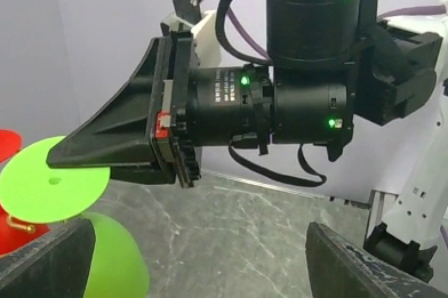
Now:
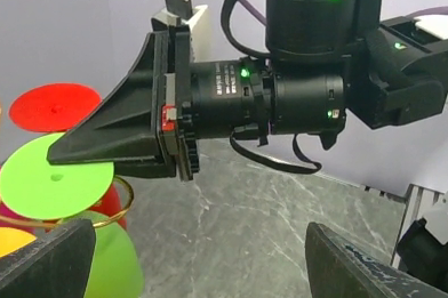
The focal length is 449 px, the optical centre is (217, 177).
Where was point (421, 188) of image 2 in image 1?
[382, 193]
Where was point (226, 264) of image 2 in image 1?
[200, 285]
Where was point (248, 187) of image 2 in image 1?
[216, 209]
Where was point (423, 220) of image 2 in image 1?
[383, 224]
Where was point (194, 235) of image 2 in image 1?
[167, 261]
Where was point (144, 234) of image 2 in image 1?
hidden
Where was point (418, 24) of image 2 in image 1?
moved
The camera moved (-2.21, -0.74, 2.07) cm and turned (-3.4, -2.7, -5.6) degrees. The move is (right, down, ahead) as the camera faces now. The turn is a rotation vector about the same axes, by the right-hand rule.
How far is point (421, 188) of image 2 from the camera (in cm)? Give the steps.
In image 1: (382, 193)
Lens distortion: small
Corrected for the turn = (382, 193) rotated by (3.4, 2.7, 5.6) degrees = (405, 184)
Shift in x = 405 - 421 = -16 px
Pixels from centre = 405 - 217 = 188 px
Depth = (focal length * move right - pixels from centre * move ahead) / shift = (449 * (-2.21) - 188 * 2.07) / (-16) = (-992.29 - 389.16) / (-16) = -1381.45 / (-16) = 86.3 cm
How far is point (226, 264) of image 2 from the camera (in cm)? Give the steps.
In image 1: (200, 285)
Lens distortion: small
Corrected for the turn = (200, 285) rotated by (3.4, 2.7, 5.6) degrees = (212, 256)
Shift in x = 212 - 226 = -14 px
Pixels from centre = 212 - 217 = -5 px
Depth = (focal length * move right - pixels from centre * move ahead) / shift = (449 * (-2.21) - (-5) * 2.07) / (-14) = (-992.29 - (-10.35)) / (-14) = -981.94 / (-14) = 70.1 cm
